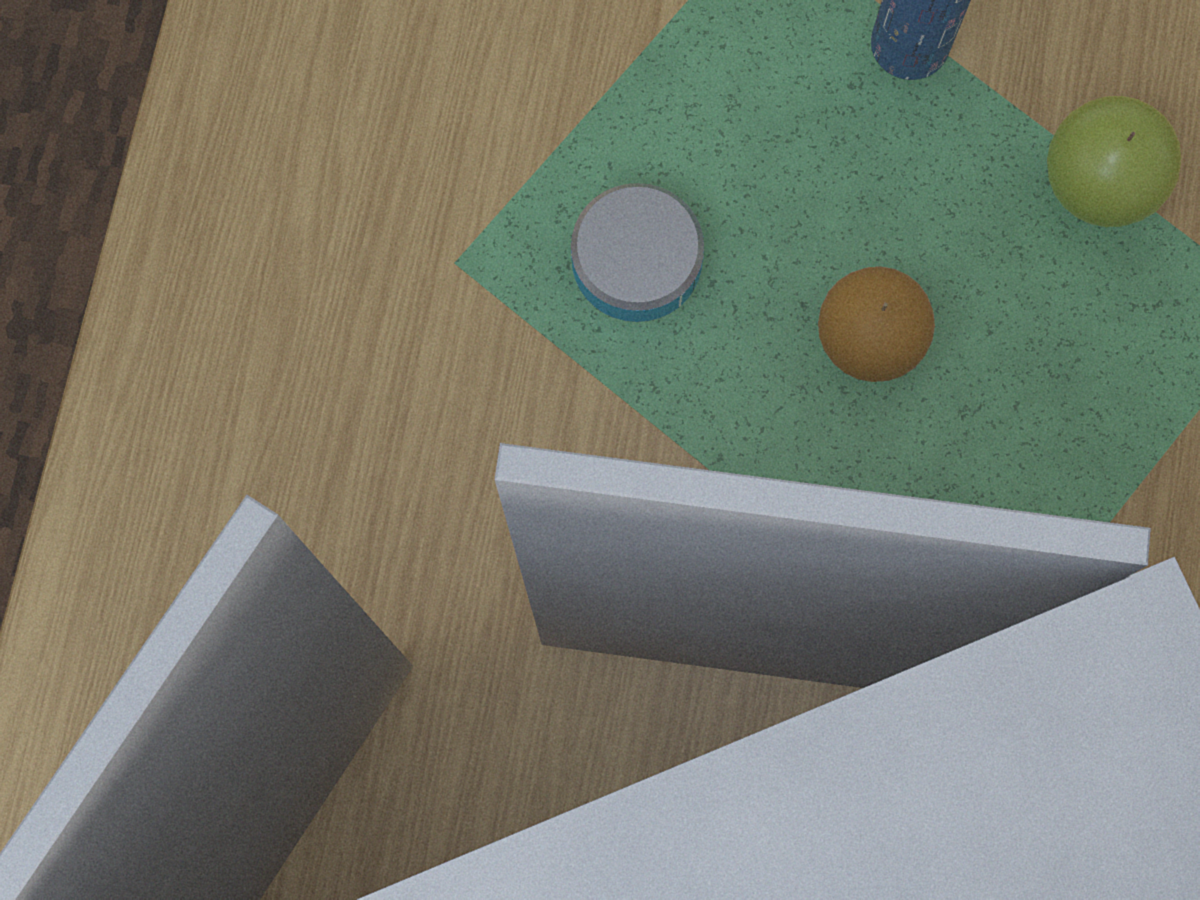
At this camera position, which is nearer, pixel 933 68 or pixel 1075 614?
pixel 1075 614

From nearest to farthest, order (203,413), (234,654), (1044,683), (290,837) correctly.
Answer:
(1044,683) → (234,654) → (290,837) → (203,413)

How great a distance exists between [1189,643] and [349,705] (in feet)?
1.727

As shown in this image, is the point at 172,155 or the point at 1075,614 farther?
the point at 172,155

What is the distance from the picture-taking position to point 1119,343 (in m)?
1.272

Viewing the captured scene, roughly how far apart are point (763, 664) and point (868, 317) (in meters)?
0.223

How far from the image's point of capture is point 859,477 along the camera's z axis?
1.254 m

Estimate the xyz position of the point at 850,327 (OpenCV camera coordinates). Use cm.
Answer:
(15.4, -7.5, 121.1)

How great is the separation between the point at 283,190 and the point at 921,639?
0.554 metres

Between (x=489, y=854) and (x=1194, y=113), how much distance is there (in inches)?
32.79

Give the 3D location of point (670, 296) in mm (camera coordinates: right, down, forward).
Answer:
(45, -97, 1245)

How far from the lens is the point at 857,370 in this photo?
48.24 inches

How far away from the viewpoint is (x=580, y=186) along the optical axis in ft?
4.255

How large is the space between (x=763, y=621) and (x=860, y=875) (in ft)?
1.007

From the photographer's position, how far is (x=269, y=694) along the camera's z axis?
0.889 meters

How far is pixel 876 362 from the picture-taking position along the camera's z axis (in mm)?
1215

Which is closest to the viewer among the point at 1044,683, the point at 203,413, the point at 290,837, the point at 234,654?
the point at 1044,683

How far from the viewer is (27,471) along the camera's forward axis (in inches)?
78.37

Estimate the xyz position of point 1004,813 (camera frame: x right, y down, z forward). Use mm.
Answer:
(144, 129, 700)

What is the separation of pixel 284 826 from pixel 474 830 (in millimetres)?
133

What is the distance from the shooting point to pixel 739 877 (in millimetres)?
696

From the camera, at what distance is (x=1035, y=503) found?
124.9cm
